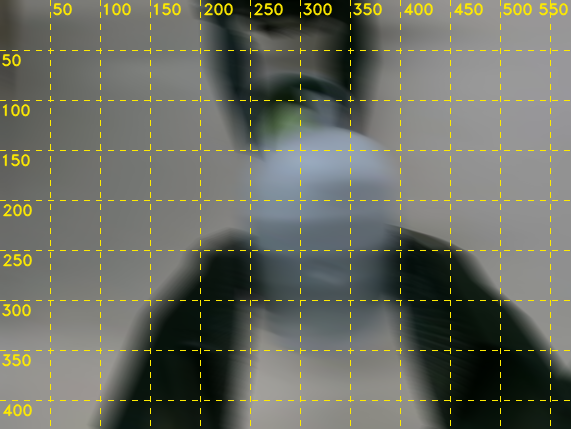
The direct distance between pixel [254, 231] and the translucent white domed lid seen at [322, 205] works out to 19 mm.
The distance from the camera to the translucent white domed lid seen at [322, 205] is 80 mm.
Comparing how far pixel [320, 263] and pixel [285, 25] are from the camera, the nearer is pixel [320, 263].
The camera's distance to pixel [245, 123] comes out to 150 mm.
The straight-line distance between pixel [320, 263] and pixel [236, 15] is 137 mm.
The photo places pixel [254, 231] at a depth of 88 mm.
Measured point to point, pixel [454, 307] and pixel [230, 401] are 46 mm apart.
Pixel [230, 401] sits 68 mm from the camera.
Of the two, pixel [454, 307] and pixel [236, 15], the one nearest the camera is pixel [454, 307].
